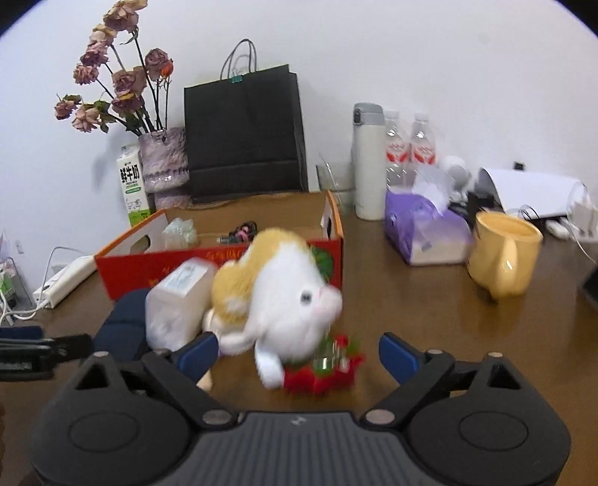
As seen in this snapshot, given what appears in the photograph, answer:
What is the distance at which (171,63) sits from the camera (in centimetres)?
36.6

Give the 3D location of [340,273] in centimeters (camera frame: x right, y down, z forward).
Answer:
(4.6, 0.4, 31.1)

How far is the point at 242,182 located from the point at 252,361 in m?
0.421

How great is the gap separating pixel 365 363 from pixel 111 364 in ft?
0.639

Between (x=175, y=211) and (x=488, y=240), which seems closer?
(x=488, y=240)

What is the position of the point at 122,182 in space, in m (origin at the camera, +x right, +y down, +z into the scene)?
(-0.458, -0.227, 0.593)

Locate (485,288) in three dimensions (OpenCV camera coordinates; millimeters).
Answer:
(230, 23, 290)

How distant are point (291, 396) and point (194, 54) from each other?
29.42 inches

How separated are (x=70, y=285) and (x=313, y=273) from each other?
1.458 feet

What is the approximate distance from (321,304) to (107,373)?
129mm

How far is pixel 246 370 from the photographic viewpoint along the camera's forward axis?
0.222 m

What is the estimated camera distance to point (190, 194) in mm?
627

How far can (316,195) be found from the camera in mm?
482

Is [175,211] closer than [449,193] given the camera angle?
No

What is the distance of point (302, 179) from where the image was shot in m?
0.544

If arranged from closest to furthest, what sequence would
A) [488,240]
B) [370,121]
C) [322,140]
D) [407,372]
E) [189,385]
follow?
[189,385] → [407,372] → [488,240] → [370,121] → [322,140]

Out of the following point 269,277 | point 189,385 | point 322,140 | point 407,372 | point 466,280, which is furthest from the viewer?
point 322,140

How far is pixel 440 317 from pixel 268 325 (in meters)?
0.185

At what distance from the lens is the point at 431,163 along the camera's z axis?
528 millimetres

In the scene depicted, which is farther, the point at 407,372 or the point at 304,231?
the point at 304,231

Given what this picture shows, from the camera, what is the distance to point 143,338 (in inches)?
8.76

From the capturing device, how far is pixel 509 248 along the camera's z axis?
233 mm

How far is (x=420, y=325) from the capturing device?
0.253 meters
